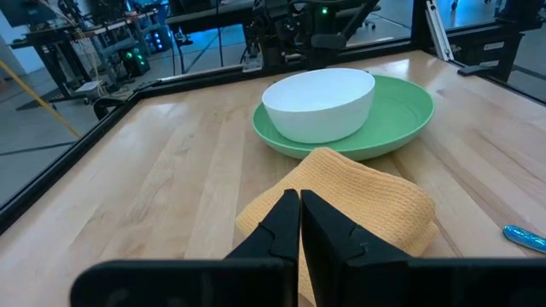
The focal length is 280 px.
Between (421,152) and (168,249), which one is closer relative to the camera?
(168,249)

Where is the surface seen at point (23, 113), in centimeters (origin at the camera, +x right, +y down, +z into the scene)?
(-361.2, -61.0, 392.1)

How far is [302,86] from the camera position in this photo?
1.448 feet

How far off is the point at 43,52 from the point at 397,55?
442.0 cm

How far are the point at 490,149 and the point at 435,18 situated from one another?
1.447 ft

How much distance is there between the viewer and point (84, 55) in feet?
12.959

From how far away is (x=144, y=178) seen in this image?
394 mm

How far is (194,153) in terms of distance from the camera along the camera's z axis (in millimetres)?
430

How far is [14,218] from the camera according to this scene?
35.7cm

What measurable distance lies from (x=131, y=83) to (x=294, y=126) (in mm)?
4694

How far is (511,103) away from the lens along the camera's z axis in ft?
1.293

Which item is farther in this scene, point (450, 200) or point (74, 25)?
point (74, 25)

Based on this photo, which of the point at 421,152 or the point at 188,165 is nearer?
the point at 421,152

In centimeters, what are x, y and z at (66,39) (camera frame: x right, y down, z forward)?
(-266.3, -148.7, 347.8)

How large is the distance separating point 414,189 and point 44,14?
15.213ft

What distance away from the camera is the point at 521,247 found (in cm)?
21.3

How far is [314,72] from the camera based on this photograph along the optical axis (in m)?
0.444

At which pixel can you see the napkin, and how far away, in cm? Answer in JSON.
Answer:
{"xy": [358, 196], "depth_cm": 21.5}
